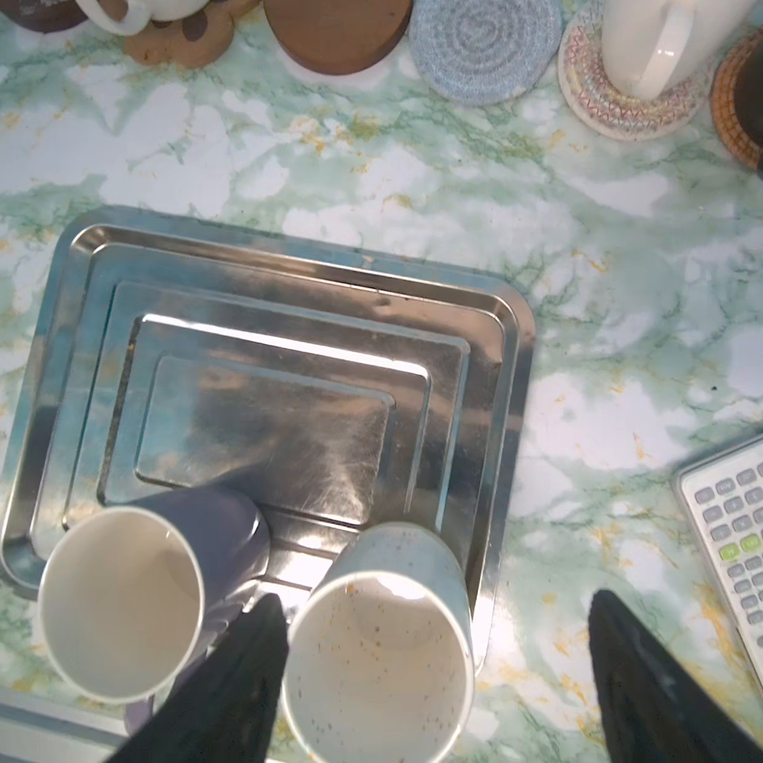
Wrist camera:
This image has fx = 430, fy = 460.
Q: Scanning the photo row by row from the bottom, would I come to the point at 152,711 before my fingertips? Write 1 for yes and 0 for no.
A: 1.
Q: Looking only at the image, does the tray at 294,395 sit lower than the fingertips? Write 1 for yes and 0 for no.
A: 0.
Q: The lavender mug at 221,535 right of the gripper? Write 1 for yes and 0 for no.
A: 0
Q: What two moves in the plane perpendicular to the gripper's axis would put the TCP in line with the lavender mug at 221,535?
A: Shift 11.6 centimetres to the left and 9.6 centimetres down.
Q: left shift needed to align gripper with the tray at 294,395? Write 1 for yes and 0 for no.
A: 1
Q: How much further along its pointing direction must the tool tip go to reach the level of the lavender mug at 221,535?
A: 11.3 centimetres from the fingertips.
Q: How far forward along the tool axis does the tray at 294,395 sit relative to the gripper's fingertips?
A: Approximately 19.9 centimetres.
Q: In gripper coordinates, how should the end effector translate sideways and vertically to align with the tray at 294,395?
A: To center the tray at 294,395 on the tool axis, the gripper moves 9.4 centimetres to the left and 6.0 centimetres down.
